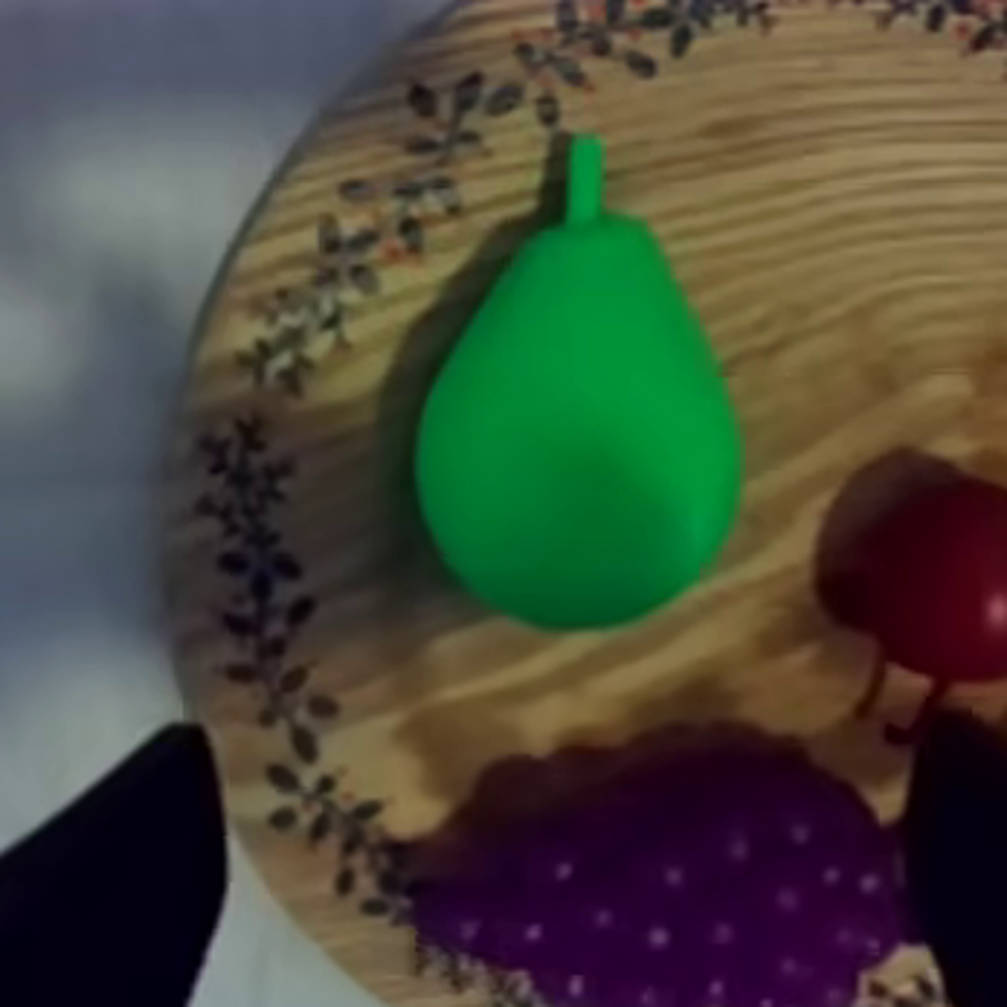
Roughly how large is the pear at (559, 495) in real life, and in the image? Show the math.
Real span ≈ 8.0 cm
Edges: (493, 608), (681, 287)
Span in the image = √((681 − 493)² + (608 − 287)²) = 372 px
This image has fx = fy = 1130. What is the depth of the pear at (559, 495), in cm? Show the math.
Distance from the camera = focal length × real span / span in the image = 1130 × 8.0 / 372 = 24.3 cm
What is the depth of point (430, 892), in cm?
28.1
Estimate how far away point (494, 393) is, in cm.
22.9
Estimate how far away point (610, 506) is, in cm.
23.1
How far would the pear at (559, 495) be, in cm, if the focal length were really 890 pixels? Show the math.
Distance from the camera = focal length × real span / span in the image = 890 × 8.0 / 372 = 19.1 cm
